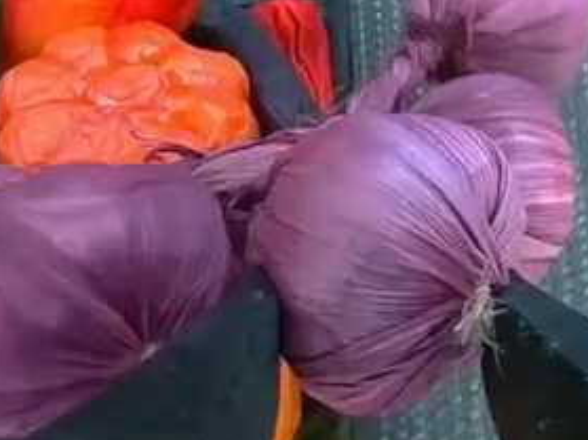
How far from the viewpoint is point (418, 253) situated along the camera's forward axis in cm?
9.7

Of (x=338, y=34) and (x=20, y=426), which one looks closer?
(x=20, y=426)

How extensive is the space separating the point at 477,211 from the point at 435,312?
1.6cm

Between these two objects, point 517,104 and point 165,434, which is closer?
point 165,434

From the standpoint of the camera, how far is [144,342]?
0.117 m

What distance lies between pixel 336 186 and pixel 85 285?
44mm

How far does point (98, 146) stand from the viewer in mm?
172

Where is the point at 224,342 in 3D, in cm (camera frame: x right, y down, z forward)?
(-0.8, 1.4, 7.8)

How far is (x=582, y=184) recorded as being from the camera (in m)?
0.256

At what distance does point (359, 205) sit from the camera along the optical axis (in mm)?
99

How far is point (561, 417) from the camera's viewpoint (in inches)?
3.04

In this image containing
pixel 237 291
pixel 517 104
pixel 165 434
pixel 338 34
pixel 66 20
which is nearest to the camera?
pixel 165 434

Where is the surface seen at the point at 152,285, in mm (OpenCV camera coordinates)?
(-23, 11, 116)

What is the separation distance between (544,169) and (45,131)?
0.397 ft

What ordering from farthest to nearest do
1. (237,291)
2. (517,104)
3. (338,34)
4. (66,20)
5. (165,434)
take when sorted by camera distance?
(338,34)
(66,20)
(517,104)
(237,291)
(165,434)

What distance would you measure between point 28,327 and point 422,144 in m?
0.069

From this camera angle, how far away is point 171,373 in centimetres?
7.0

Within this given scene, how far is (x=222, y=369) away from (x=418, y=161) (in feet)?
0.148

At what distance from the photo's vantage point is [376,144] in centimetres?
10.2

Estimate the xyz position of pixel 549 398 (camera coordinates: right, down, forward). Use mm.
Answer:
(30, 21, 81)

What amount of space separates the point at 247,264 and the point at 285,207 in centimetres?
1.2

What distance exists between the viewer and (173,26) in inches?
7.76
